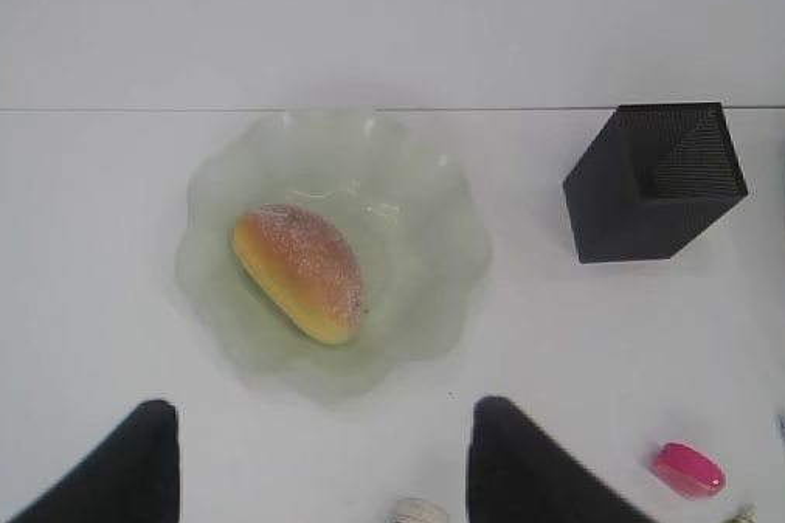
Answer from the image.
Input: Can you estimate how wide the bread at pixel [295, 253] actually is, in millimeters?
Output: 65 mm
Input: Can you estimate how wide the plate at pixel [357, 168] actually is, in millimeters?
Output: 208 mm
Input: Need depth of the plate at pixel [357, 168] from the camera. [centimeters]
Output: It's 59.0 cm away.
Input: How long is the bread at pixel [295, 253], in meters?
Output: I'd guess 0.112 m.
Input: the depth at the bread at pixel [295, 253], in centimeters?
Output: The bread at pixel [295, 253] sits about 51.2 cm away.
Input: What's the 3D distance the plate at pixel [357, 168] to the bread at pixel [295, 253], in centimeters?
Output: Estimated: 11.2 cm.
